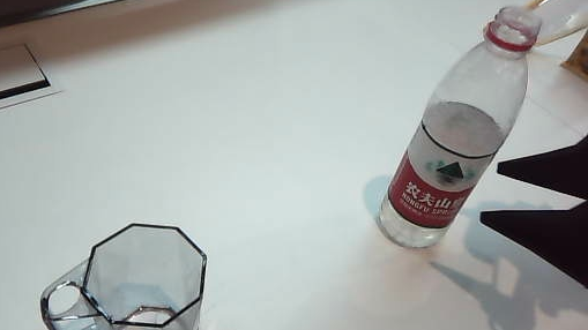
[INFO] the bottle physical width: 0.059 m.
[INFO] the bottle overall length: 0.227 m.
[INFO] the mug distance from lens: 0.392 m.
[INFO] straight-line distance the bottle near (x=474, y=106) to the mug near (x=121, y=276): 0.285 m.
